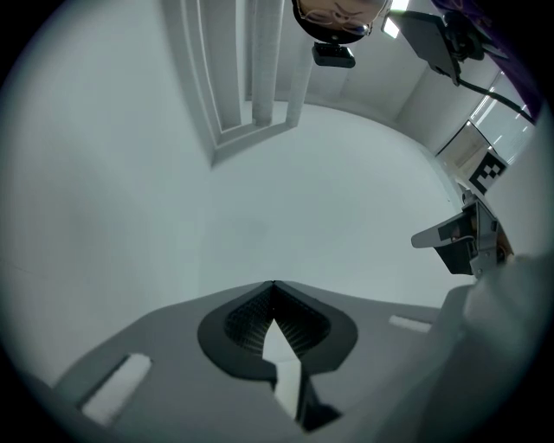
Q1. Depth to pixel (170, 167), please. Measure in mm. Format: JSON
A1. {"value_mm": 292}

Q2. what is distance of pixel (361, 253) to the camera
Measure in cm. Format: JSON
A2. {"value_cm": 46.1}

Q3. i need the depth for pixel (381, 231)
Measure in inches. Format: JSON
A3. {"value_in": 19.7}

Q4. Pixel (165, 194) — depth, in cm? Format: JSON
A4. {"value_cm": 27.9}

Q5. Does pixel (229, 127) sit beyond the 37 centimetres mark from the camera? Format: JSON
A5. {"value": true}

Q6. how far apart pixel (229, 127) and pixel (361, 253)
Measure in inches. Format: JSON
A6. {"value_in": 40.7}

